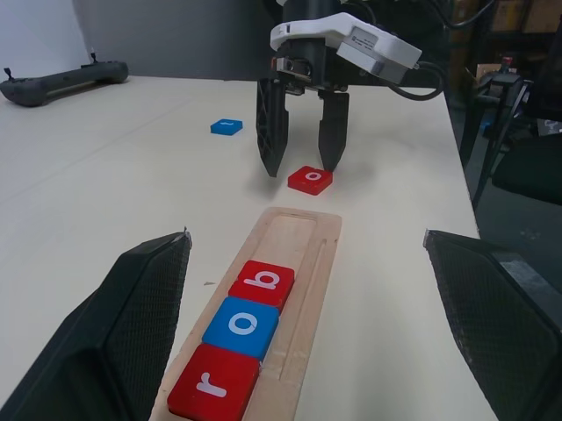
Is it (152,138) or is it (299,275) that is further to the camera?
(152,138)

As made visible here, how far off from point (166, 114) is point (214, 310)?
39.1 centimetres

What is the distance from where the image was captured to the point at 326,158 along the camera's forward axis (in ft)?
1.056

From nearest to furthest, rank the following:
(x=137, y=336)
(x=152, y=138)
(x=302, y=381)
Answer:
1. (x=137, y=336)
2. (x=302, y=381)
3. (x=152, y=138)

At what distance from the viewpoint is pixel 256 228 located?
9.57 inches

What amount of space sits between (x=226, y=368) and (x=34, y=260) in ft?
0.550

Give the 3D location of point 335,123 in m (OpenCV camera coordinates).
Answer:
(0.047, -0.077, 0.312)

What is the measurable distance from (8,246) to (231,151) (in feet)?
0.686

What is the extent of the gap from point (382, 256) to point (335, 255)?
0.031 m

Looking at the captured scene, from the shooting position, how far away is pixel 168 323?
8.4 centimetres

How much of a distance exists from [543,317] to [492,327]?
0.042ft

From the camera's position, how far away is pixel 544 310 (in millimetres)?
61

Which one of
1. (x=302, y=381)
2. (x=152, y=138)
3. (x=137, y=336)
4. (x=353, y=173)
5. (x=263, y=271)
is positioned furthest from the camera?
(x=152, y=138)

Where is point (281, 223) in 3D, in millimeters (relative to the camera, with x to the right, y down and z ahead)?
(-1, 10, 248)

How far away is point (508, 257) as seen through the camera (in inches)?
2.89

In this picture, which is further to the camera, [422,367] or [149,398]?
[422,367]

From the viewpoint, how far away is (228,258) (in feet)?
0.735

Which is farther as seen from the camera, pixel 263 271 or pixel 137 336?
pixel 263 271

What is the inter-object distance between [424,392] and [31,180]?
1.204 feet

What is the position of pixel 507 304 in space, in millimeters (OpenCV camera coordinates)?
(44, 19, 68)

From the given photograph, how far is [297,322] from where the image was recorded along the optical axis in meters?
0.170

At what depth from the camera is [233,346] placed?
150 mm

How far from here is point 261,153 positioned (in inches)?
11.37
